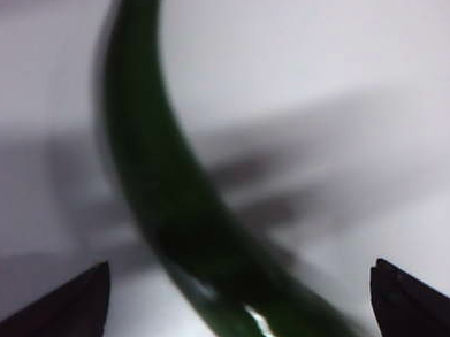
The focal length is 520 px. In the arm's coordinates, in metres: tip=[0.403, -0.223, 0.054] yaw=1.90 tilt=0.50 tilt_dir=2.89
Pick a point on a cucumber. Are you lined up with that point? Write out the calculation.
Cucumber: pixel (211, 263)
Spot straight below the gripper: (236, 276)
Gap right in the picture ≈ -0.006 m
Gap up in the picture ≈ 0.003 m
Picture right, in the arm's axes = (cos(yaw), sin(yaw)) = (cos(1.90), sin(1.90)) = (-0.323, 0.946)
Picture up, in the arm's axes = (-sin(yaw), cos(yaw)) = (-0.946, -0.323)
Move = gap right · picture right + gap up · picture up = -0.006 · (-0.323, 0.946) + 0.003 · (-0.946, -0.323) = (-0.001, -0.007) m
Goal = tip + move = (0.403, -0.223) + (-0.001, -0.007) = (0.402, -0.230) m
Distance to move = √((-0.001)² + (-0.007)²) = 0.007 m
Lined up (within 0.02 m)? 0.007 < 0.02, so yes
